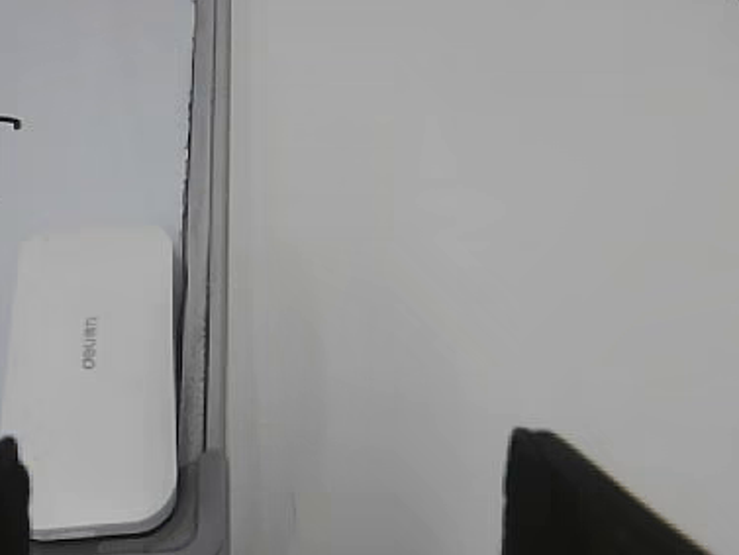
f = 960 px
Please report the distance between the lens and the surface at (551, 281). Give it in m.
Approx. 0.427m.
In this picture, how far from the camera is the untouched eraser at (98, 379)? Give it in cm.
Approx. 34.4cm.
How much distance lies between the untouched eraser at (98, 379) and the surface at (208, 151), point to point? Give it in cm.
Approx. 14.1cm.
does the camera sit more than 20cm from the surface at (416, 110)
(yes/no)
Yes.
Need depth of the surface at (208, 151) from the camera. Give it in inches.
Approx. 17.5in.
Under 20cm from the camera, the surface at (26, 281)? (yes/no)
No.
